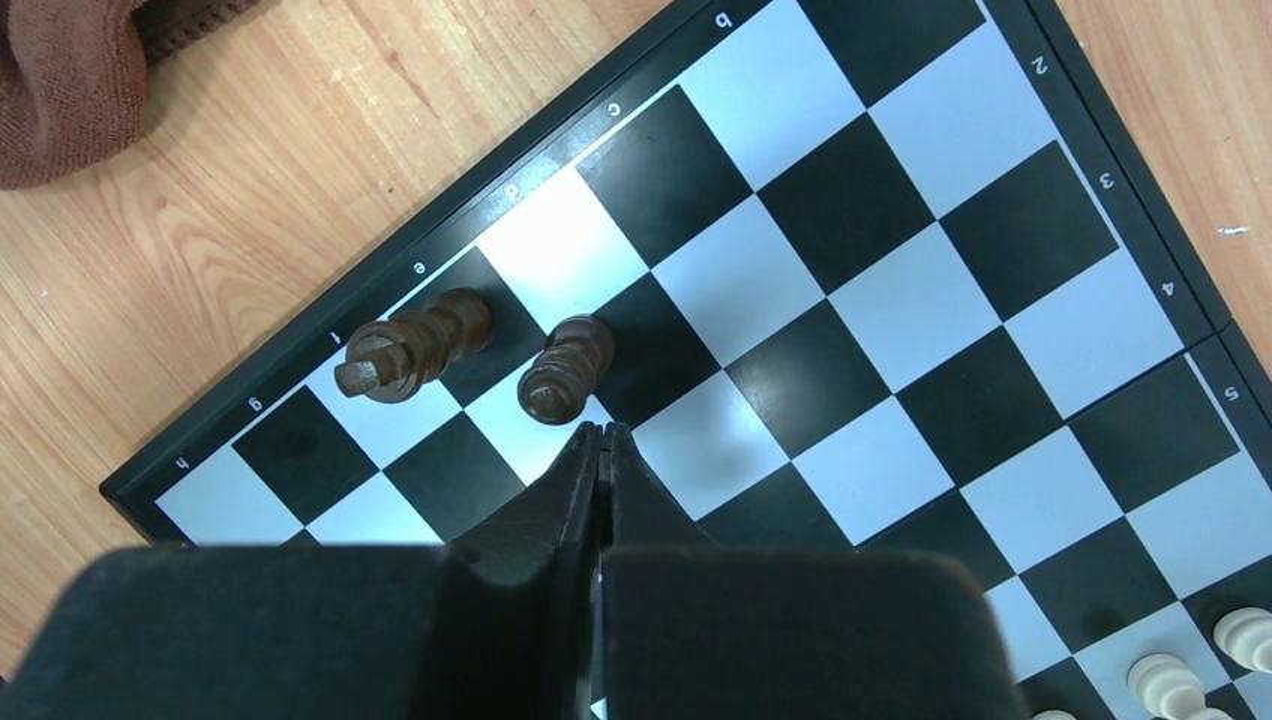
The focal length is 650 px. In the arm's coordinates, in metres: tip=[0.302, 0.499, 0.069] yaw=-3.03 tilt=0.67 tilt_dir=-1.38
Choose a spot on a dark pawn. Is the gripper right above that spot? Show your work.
Dark pawn: pixel (558, 381)
Spot straight below the gripper: (613, 413)
Offset right in the image: about -0.007 m
Offset up in the image: about 0.019 m
Image right, in the arm's axes = (cos(yaw), sin(yaw)) = (cos(-3.03), sin(-3.03)) = (-0.994, -0.111)
Image up, in the arm's axes = (-sin(yaw), cos(yaw)) = (0.111, -0.994)
Move = offset right * image right + offset up * image up = -0.007 * (-0.994, -0.111) + 0.019 * (0.111, -0.994) = (0.009, -0.018) m
New position = tip + move = (0.302, 0.499) + (0.009, -0.018) = (0.311, 0.481) m
Distance to move = sqrt(0.009^2 + (-0.018)^2) = 0.02012 m
Lined up (within 0.02 m)? 0.02012 >= 0.02, so no
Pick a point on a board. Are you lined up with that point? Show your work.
Board: pixel (833, 191)
Spot straight below the gripper: (613, 413)
Offset right in the image: about 0.053 m
Offset up in the image: about 0.057 m
Image right, in the arm's axes = (cos(yaw), sin(yaw)) = (cos(-3.03), sin(-3.03)) = (-0.994, -0.111)
Image up, in the arm's axes = (-sin(yaw), cos(yaw)) = (0.111, -0.994)
Move = offset right * image right + offset up * image up = 0.053 * (-0.994, -0.111) + 0.057 * (0.111, -0.994) = (-0.046, -0.063) m
New position = tip + move = (0.302, 0.499) + (-0.046, -0.063) = (0.256, 0.436) m
Distance to move = sqrt((-0.046)^2 + (-0.063)^2) = 0.078 m
Lined up (within 0.02 m)? 0.078 >= 0.02, so no
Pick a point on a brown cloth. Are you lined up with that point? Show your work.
Brown cloth: pixel (81, 45)
Spot straight below the gripper: (613, 413)
Offset right in the image: about -0.124 m
Offset up in the image: about 0.090 m
Image right, in the arm's axes = (cos(yaw), sin(yaw)) = (cos(-3.03), sin(-3.03)) = (-0.994, -0.111)
Image up, in the arm's axes = (-sin(yaw), cos(yaw)) = (0.111, -0.994)
Move = offset right * image right + offset up * image up = -0.124 * (-0.994, -0.111) + 0.090 * (0.111, -0.994) = (0.133, -0.076) m
New position = tip + move = (0.302, 0.499) + (0.133, -0.076) = (0.435, 0.423) m
Distance to move = sqrt(0.133^2 + (-0.076)^2) = 0.153 m
Lined up (within 0.02 m)? 0.153 >= 0.02, so no
